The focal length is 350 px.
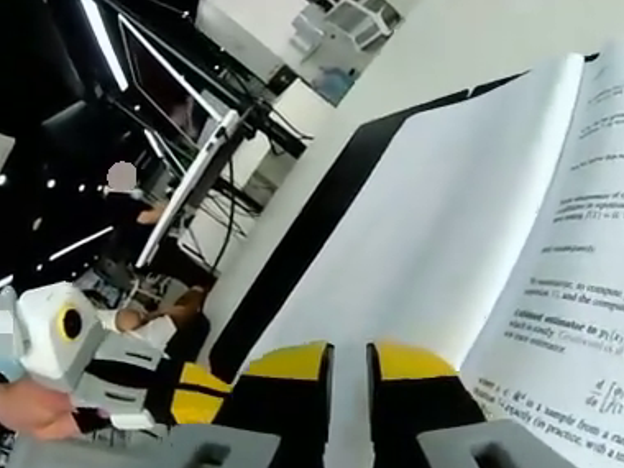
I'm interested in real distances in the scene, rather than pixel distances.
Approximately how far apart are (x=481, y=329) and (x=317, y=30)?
3.78 m

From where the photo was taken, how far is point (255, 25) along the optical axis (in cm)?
368.8

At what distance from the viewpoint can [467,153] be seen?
178 millimetres

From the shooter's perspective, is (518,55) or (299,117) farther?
(299,117)

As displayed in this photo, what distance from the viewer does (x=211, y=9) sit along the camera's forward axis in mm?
3643

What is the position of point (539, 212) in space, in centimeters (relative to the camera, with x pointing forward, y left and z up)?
(10.9, -8.4, 0.6)

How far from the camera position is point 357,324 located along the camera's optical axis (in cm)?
17.7

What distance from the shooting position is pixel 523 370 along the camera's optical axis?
0.08 metres

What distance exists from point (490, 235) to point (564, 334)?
0.06 meters

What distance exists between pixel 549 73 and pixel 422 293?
0.449 ft

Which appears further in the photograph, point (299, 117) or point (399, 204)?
point (299, 117)

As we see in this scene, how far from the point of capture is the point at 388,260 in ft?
0.62

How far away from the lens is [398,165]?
9.85 inches

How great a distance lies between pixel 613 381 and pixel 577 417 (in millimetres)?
13

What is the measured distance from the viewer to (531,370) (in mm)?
82

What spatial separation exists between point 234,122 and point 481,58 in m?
0.35

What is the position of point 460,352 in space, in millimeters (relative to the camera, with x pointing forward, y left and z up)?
(109, -51, -43)

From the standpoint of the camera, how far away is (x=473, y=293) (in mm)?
120

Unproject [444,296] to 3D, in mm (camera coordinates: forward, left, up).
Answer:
(133, -53, -27)

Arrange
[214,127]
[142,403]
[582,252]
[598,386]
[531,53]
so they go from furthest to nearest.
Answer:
[214,127]
[142,403]
[531,53]
[582,252]
[598,386]

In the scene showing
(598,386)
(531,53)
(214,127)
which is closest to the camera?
(598,386)

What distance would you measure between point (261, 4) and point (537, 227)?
15.388 feet

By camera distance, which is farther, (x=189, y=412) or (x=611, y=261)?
(x=189, y=412)
